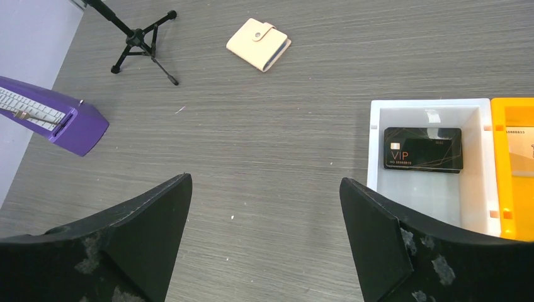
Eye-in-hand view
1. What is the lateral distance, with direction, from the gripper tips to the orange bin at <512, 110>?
26.0 cm right
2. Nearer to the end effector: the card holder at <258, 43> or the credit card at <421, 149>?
the credit card
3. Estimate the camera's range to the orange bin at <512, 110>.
28.4 cm
